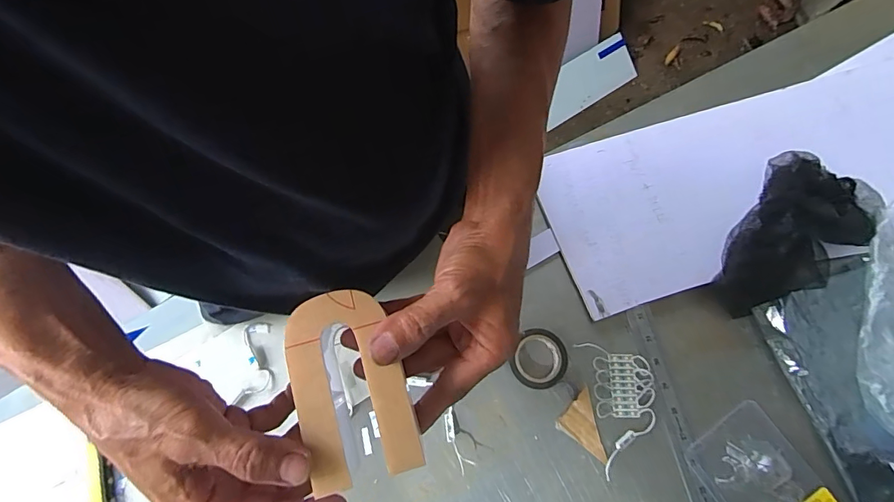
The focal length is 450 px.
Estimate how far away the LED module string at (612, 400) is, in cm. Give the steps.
Opposite edges: (576, 343), (610, 481)
Physical span: about 14.6 cm
Apparent span = sqrt((610 - 576)^2 + (481 - 343)^2) = 142 px
Depth = focal length * physical span / apparent span = 450 * 14.6 / 142 = 46.3 cm
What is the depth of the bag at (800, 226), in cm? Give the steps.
Opposite edges: (819, 157), (732, 317)
Physical span: about 20.1 cm
Apparent span = sqrt((819 - 732)^2 + (317 - 157)^2) = 182 px
Depth = focal length * physical span / apparent span = 450 * 20.1 / 182 = 49.7 cm
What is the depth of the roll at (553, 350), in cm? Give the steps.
Opposite edges: (538, 328), (538, 389)
Physical span: about 6.4 cm
Apparent span = 389 - 328 = 61 px
Depth = focal length * physical span / apparent span = 450 * 6.4 / 61 = 47.2 cm
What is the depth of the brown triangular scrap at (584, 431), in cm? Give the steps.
Opposite edges: (583, 388), (604, 464)
Physical span: about 8.0 cm
Apparent span = sqrt((604 - 583)^2 + (464 - 388)^2) = 79 px
Depth = focal length * physical span / apparent span = 450 * 8.0 / 79 = 45.6 cm
